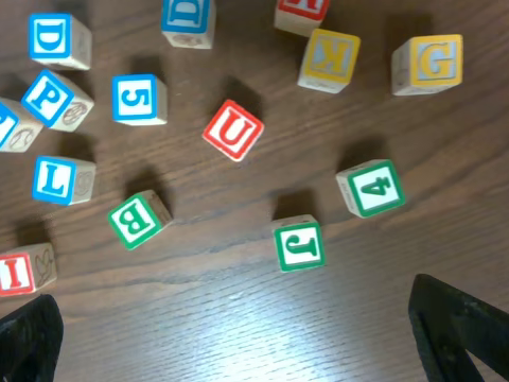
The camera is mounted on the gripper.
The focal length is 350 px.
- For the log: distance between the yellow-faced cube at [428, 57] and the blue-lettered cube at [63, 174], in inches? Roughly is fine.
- 10 in
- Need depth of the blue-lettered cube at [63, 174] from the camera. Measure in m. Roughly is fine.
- 0.24 m
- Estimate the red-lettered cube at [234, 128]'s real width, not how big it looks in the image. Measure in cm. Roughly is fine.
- 3 cm
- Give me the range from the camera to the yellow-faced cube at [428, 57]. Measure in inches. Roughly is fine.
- 8 in
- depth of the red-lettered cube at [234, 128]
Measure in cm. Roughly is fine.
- 23 cm
